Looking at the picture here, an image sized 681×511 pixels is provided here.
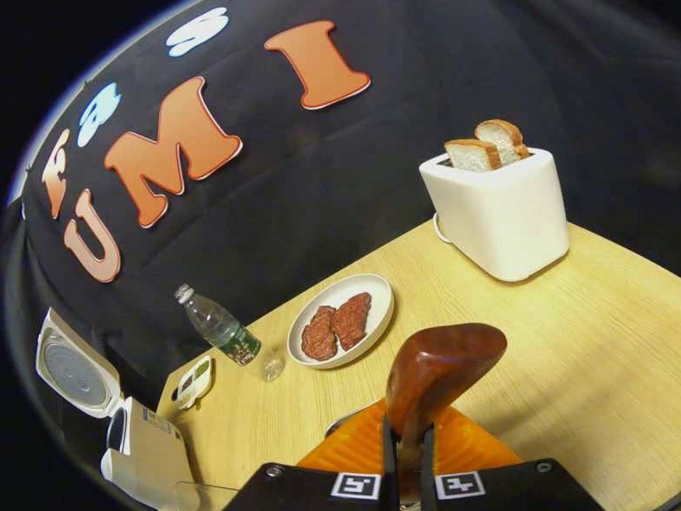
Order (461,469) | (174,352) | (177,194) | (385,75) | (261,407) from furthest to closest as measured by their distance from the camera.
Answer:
(174,352), (177,194), (385,75), (261,407), (461,469)

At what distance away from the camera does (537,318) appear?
0.235 meters

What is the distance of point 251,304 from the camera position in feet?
2.452

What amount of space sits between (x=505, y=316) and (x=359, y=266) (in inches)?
14.18

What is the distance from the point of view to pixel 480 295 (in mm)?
321

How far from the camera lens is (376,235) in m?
0.682

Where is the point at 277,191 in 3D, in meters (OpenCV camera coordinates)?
(-0.149, -0.166, 0.616)

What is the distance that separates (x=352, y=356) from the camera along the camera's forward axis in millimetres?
337

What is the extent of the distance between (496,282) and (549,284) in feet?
0.244

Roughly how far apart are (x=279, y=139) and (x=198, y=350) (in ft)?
2.656

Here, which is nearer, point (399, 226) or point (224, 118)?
point (224, 118)

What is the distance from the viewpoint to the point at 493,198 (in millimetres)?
243

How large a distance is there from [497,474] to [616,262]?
0.342 metres

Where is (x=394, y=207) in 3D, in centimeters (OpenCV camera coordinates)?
(12.6, -13.3, 65.0)

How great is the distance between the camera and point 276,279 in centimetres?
71.7

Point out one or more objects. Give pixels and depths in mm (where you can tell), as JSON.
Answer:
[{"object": "plastic bottle", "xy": [221, 327], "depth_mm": 378}, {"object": "open rice cooker", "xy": [139, 462]}, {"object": "holder", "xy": [335, 427]}, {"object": "white toaster", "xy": [499, 211], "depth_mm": 248}, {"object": "wooden table", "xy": [628, 367], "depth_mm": 118}, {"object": "small dish", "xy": [194, 380], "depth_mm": 572}]

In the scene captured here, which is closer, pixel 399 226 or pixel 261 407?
pixel 261 407

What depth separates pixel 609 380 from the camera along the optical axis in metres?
0.125
